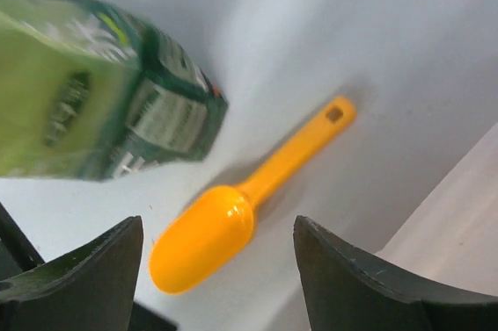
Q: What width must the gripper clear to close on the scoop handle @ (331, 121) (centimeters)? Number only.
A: 2.3
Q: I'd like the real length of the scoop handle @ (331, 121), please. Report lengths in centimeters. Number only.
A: 11.6
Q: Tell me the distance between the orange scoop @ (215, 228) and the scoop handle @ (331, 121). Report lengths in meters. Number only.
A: 0.136
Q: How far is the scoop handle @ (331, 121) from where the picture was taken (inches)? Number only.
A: 11.0
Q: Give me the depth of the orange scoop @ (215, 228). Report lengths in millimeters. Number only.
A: 313
